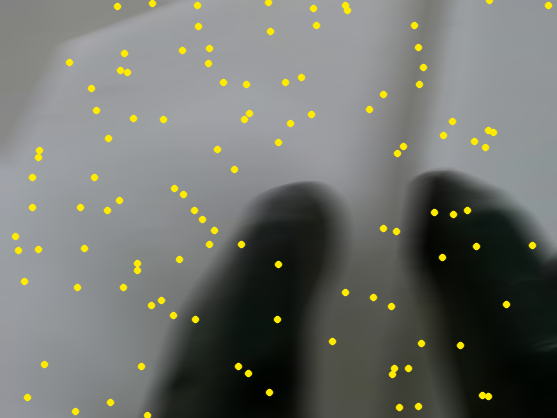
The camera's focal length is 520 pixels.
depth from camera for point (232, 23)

203mm

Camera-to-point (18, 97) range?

209mm

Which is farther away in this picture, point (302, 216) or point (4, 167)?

Point (4, 167)

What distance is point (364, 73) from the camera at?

169mm

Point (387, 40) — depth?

173mm

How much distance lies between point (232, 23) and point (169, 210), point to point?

85mm

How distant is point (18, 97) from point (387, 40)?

145mm

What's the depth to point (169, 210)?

163mm

